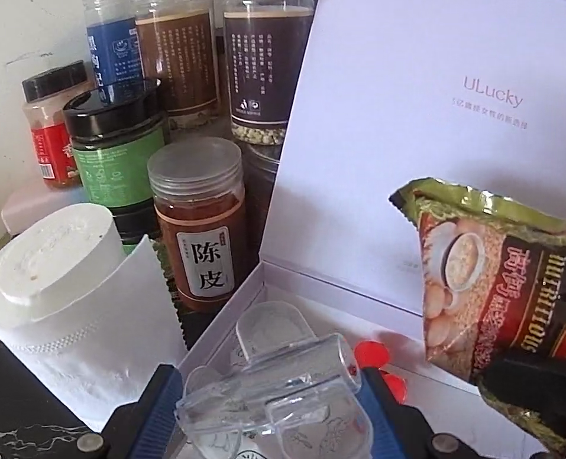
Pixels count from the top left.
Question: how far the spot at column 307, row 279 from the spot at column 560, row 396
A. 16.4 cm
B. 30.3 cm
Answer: A

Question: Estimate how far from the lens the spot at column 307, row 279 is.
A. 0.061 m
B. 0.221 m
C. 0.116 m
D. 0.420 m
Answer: B

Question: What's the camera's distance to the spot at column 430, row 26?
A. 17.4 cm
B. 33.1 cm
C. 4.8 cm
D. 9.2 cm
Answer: A

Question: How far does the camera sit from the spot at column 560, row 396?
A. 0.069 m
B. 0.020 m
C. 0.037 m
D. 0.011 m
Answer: A

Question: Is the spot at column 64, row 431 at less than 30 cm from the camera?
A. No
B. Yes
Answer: B

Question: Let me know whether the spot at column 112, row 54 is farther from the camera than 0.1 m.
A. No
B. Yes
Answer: B

